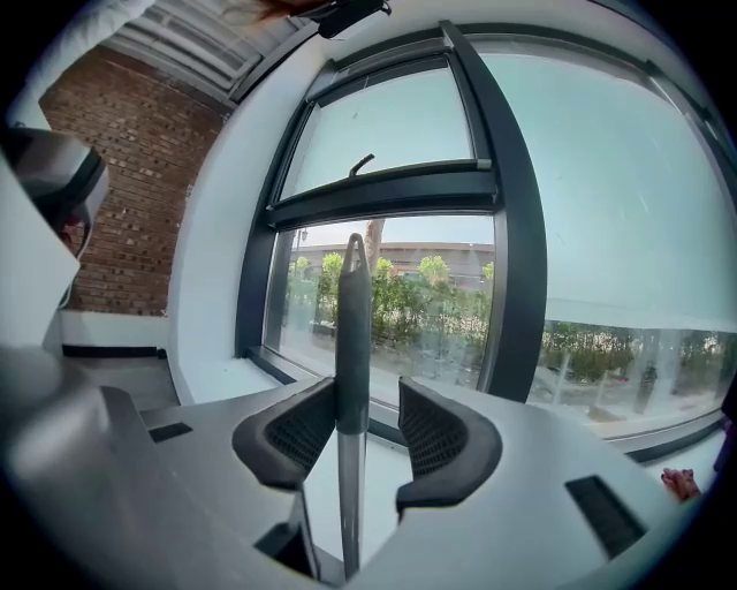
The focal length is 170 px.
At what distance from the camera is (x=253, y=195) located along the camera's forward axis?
67.5 centimetres

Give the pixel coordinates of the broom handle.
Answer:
(352, 347)

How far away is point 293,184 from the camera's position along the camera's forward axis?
28.52 inches

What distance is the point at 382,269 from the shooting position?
0.521 metres

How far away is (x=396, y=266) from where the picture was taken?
1.639 ft

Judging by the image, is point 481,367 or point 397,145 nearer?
point 481,367

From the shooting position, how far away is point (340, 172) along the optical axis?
0.574 m

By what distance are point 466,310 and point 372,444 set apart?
0.408 metres

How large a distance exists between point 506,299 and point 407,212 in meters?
0.352

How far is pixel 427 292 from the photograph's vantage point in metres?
0.450

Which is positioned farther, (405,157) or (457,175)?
(405,157)

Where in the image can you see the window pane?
(390, 289)

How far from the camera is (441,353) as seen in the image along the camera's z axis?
0.418 metres

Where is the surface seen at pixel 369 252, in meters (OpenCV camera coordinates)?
(0.010, -0.123, 0.548)

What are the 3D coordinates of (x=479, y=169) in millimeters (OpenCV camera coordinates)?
(269, -287, 317)

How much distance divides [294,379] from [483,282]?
0.636 meters

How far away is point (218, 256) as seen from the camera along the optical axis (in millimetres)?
582

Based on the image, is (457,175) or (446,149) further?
(446,149)

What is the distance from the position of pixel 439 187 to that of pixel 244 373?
88.8cm
